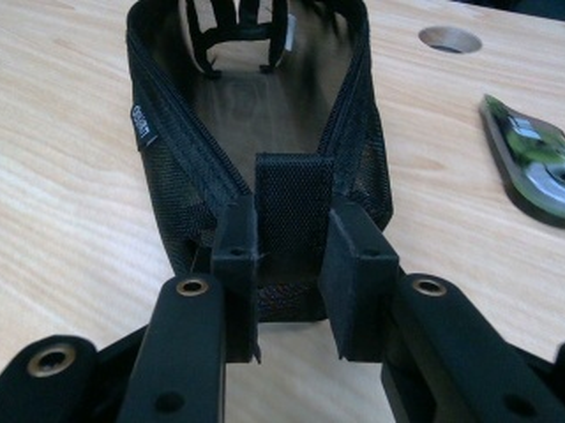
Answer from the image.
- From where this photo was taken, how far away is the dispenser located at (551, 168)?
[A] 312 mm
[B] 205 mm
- B
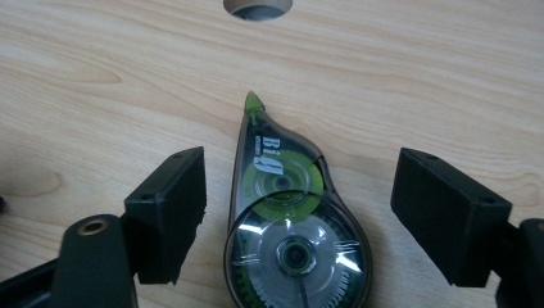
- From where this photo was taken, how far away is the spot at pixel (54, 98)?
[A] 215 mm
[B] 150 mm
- B
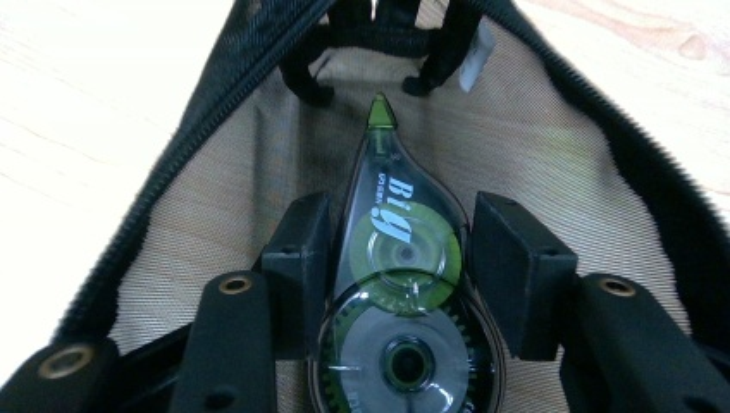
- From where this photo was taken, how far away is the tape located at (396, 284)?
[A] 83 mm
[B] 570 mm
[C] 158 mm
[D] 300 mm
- A
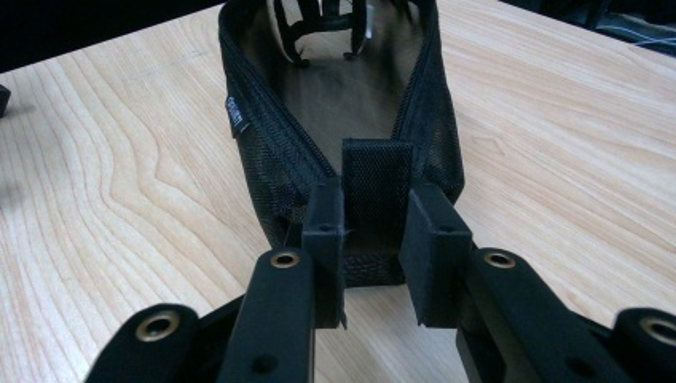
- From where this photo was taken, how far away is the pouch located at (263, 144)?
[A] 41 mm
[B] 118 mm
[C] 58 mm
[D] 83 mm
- B
